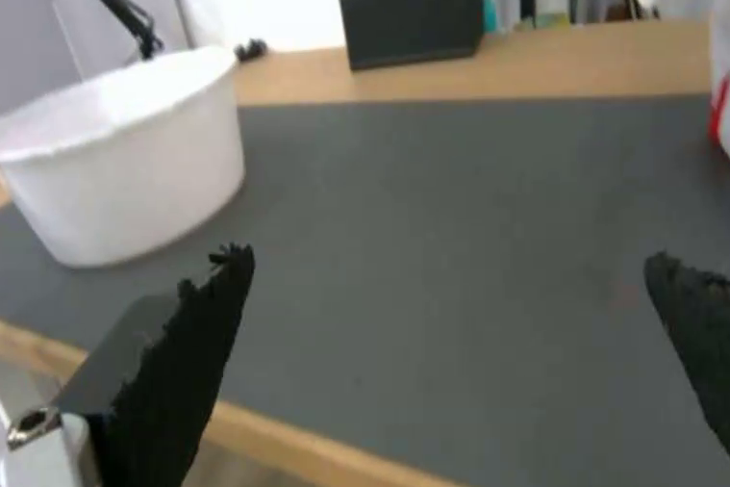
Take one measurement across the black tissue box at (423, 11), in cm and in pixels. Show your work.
Real size ≈ 20.8 cm
Endpoints: (343, 22), (483, 4)
Apparent size = √((483 - 343)² + (22 - 4)²) = 141 px
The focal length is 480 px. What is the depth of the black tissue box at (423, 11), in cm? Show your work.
Depth = focal length · real size / apparent size = 480 · 20.8 / 141 = 70.8 cm
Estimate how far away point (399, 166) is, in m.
0.45
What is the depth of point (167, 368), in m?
0.09
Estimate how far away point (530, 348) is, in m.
0.26
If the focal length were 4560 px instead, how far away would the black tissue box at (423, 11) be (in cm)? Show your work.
Depth = focal length · real size / apparent size = 4560 · 20.8 / 141 = 672.7 cm
